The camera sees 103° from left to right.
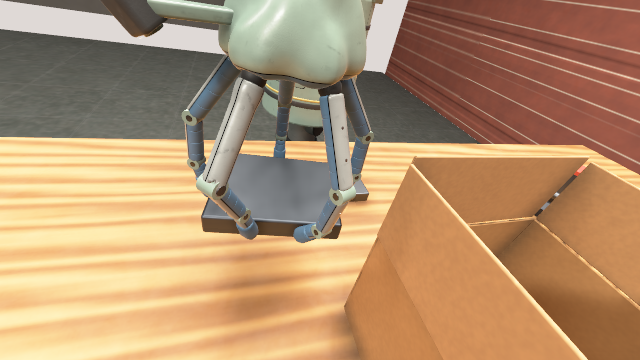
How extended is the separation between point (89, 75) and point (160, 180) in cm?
307.1

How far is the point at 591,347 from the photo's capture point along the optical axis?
0.27 m

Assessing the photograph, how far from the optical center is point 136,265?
1.108 ft

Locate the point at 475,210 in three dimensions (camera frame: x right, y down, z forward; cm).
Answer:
(16.5, 3.2, 27.3)

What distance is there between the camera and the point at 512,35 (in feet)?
8.44

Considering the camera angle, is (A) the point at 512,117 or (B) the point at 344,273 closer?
(B) the point at 344,273

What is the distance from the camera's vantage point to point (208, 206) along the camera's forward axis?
236mm

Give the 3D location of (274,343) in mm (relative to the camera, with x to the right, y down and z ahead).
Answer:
(-52, 188, 295)

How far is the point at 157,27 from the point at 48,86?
3.20 metres

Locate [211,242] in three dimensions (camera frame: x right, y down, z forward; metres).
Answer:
(-0.162, 0.094, 0.385)

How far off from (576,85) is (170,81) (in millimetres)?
3796

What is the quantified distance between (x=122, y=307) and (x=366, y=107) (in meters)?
3.20

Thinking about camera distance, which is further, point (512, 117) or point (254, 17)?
point (512, 117)

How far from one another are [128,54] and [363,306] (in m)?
4.16

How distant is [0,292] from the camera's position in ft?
0.94

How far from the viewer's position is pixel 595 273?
0.865ft

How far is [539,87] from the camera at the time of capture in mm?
2364

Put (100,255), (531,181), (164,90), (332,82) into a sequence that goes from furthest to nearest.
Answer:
(164,90) → (100,255) → (531,181) → (332,82)

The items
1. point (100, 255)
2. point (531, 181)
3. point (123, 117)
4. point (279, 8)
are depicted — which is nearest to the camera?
point (279, 8)

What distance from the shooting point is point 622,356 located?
0.25 metres

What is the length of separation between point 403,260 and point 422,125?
3.16 meters

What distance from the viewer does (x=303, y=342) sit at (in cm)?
30.1

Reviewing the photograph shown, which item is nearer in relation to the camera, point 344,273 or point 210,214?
point 210,214
